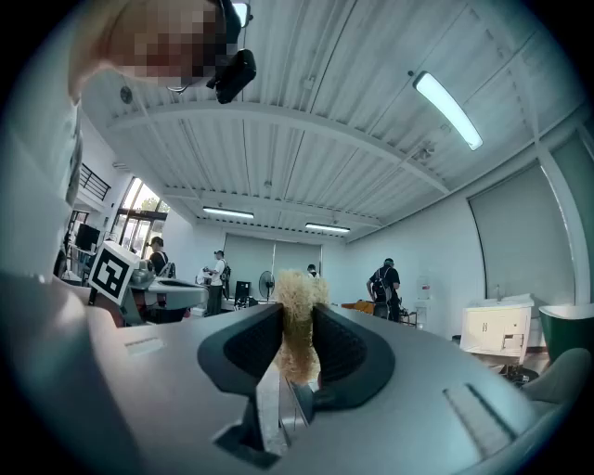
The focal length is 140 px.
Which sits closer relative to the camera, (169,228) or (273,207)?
(273,207)

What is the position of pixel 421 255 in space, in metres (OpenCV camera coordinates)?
(2.437, 0.421, 2.234)

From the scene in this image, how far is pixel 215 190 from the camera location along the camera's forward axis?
256.5 cm

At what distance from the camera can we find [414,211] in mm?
2348

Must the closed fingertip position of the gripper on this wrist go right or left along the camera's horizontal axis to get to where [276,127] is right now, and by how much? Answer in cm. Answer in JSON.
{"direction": "left", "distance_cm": 25.1}

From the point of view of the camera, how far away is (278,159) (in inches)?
70.83

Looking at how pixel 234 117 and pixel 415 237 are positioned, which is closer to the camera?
pixel 234 117

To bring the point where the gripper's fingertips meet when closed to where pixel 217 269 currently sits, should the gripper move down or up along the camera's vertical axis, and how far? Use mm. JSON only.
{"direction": "down", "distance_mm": 835}

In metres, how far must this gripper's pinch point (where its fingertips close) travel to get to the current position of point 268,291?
3.988

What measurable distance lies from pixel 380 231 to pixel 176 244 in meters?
6.291

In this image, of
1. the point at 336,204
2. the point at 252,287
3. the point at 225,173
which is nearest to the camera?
the point at 225,173

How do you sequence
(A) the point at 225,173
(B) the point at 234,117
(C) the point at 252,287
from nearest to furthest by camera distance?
(B) the point at 234,117 → (A) the point at 225,173 → (C) the point at 252,287

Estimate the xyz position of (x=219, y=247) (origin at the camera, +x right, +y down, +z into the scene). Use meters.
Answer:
(-2.530, 0.408, 4.088)

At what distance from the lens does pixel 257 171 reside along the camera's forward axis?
2.047m

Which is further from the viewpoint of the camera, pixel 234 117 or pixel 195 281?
pixel 195 281

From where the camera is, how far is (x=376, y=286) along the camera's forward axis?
208.7 centimetres

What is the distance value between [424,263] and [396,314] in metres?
1.222

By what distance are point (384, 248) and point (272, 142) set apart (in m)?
3.407

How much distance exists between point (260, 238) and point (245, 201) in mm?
1973

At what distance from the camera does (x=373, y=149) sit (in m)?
1.291

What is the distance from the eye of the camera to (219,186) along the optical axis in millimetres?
2438

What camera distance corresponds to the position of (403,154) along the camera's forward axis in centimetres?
138.9

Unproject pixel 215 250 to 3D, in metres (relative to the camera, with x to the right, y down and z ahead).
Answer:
(-2.645, 0.496, 4.046)

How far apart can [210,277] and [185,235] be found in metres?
1.974

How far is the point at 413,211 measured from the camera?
93.05 inches

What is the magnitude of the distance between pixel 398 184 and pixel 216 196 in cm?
343.8

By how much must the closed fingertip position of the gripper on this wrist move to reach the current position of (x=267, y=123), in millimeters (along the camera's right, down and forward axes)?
(-338, -1276, 1181)
